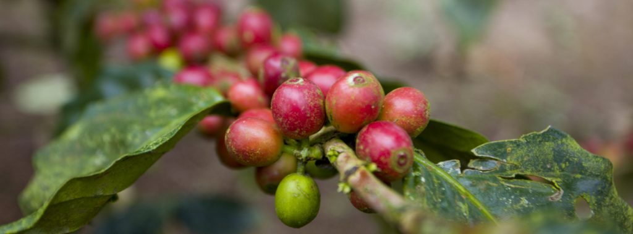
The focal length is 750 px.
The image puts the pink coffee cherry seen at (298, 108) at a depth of 17.9cm.
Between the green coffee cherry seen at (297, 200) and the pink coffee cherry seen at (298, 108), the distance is 2.2cm.
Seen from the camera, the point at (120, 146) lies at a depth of 22.7cm.
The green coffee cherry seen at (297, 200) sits 17.7cm from the camera.
